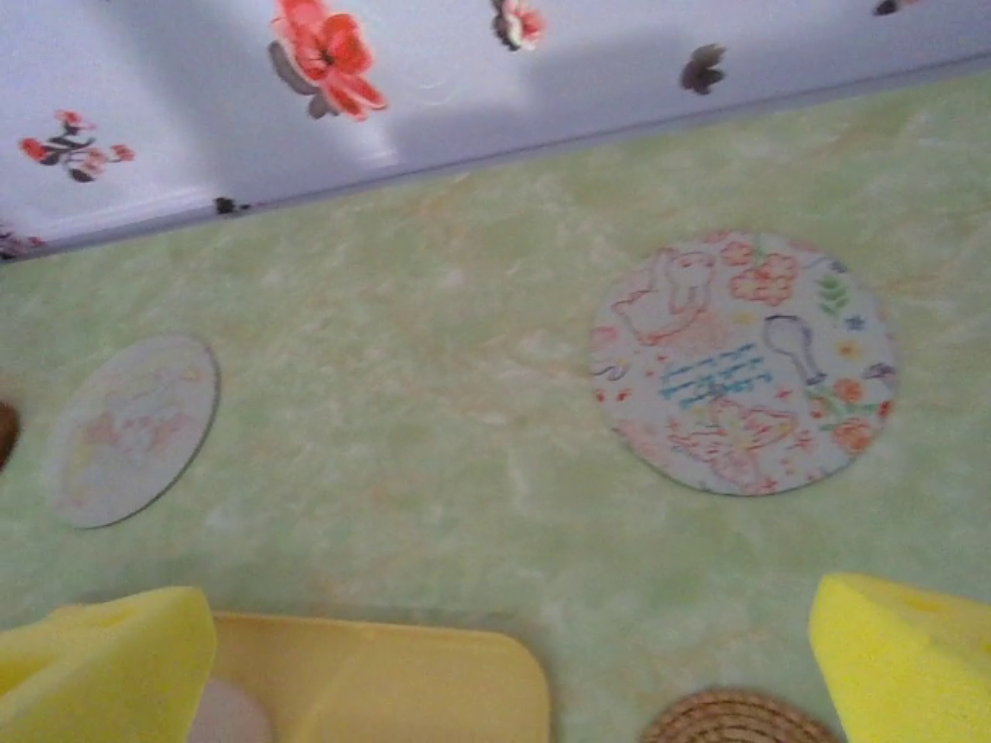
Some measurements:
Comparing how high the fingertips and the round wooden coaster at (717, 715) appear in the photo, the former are higher.
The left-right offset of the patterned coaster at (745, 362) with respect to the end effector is 146 millimetres to the right.
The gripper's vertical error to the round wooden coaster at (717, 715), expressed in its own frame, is 194 millimetres down.
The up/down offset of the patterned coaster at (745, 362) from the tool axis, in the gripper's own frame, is 74 millimetres down.
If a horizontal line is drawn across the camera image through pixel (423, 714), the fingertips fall above it.
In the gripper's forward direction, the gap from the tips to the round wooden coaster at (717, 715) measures 120 millimetres.
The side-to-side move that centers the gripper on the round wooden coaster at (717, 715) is 101 millimetres to the right.
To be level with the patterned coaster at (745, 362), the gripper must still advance 262 millimetres.
